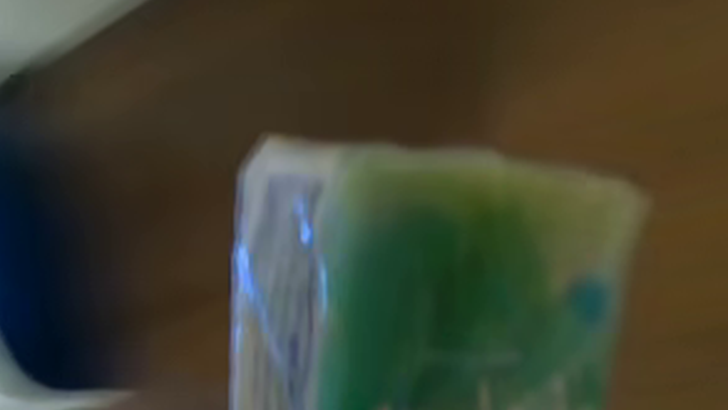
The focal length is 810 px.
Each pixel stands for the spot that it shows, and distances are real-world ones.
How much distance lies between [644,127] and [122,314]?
0.20 metres

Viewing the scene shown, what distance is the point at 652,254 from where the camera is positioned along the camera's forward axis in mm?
195

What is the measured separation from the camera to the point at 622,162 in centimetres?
19.9

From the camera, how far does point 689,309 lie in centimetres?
19.1

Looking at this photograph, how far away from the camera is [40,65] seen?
1.079 ft

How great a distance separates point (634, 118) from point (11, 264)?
0.845 ft

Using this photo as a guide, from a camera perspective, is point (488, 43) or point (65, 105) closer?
point (488, 43)

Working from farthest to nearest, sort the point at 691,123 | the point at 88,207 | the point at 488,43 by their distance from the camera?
the point at 88,207 > the point at 488,43 > the point at 691,123

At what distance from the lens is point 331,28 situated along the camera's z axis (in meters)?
0.25

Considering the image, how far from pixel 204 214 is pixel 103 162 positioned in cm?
5.8

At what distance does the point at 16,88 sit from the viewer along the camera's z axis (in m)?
0.34

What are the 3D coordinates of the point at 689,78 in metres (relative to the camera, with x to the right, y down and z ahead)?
(0.076, -0.029, 0.190)

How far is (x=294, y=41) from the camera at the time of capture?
0.25 m

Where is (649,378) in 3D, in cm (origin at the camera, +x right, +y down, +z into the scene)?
(6.9, 4.2, 19.6)

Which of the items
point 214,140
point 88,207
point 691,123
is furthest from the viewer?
point 88,207

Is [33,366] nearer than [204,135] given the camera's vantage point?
No

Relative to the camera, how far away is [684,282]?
0.19 metres

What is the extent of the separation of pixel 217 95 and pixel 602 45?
0.427ft

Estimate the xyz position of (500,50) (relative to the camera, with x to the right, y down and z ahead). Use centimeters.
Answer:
(3.6, -4.1, 21.6)

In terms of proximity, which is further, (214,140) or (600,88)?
(214,140)

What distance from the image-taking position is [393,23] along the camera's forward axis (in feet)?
0.77

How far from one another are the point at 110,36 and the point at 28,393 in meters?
0.14
